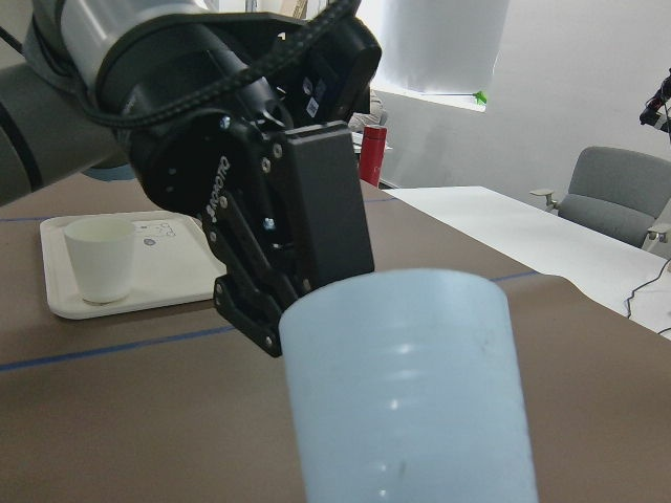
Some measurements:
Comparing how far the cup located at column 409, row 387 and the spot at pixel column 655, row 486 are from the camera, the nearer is the cup located at column 409, row 387.
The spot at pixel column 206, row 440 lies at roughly 40cm from the camera.
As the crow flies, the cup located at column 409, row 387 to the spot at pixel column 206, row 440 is 31cm.
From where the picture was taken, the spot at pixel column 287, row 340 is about 16cm away.
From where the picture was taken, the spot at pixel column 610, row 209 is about 224cm away.
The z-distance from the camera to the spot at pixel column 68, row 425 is 39cm.
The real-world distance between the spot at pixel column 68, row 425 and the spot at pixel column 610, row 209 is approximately 239cm.
